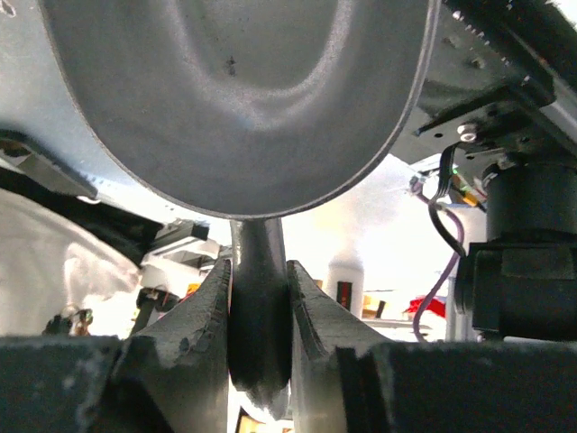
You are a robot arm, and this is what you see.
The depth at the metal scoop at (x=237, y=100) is 4.5 inches.
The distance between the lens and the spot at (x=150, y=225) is 31.9 inches.
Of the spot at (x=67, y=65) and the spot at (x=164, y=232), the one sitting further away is the spot at (x=164, y=232).
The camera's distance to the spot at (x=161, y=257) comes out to 32.7 inches.
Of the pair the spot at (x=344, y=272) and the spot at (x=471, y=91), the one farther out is the spot at (x=344, y=272).
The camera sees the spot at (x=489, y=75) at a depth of 9.6 inches.
